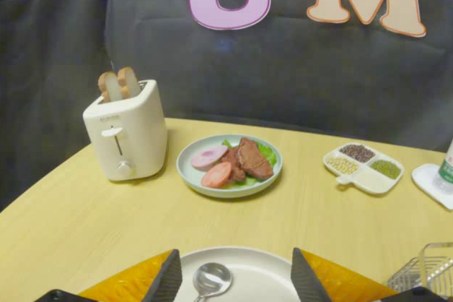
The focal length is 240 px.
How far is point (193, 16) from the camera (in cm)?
58.6
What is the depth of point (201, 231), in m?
0.34
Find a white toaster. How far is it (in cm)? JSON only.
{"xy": [127, 128], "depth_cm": 38.5}
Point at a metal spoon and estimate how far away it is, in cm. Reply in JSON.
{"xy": [213, 275], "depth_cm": 25.3}
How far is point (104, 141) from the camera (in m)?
0.39
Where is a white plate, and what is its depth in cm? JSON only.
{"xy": [226, 193], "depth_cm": 38.4}
